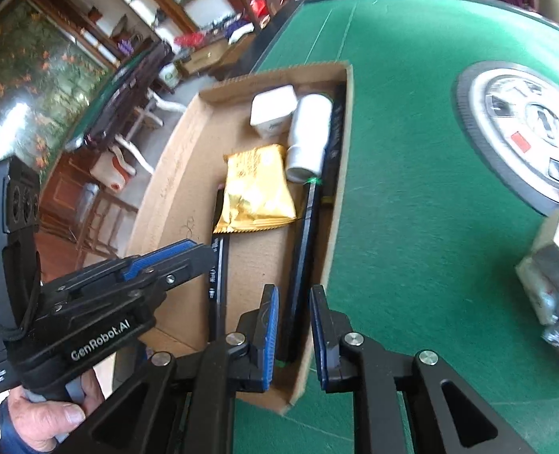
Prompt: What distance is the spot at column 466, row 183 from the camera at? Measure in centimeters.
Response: 15.5 cm

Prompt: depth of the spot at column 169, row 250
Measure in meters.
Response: 0.160 m

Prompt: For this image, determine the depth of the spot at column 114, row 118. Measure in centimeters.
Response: 112.2 cm

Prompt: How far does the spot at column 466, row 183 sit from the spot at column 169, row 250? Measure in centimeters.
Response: 23.4 cm

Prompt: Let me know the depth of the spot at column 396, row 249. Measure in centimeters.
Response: 16.6 cm

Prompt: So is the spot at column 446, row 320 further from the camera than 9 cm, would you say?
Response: yep

